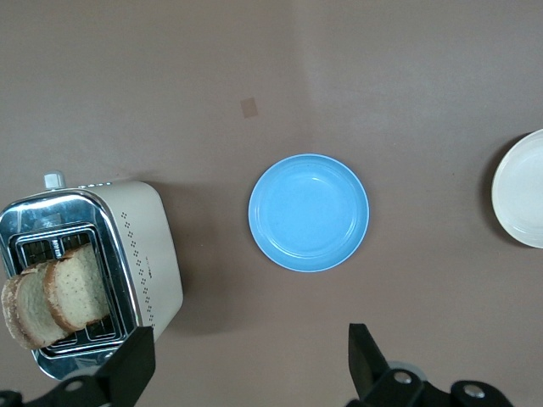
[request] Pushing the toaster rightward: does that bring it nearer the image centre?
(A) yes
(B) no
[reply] (A) yes
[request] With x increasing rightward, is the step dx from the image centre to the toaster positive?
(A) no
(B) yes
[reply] (A) no
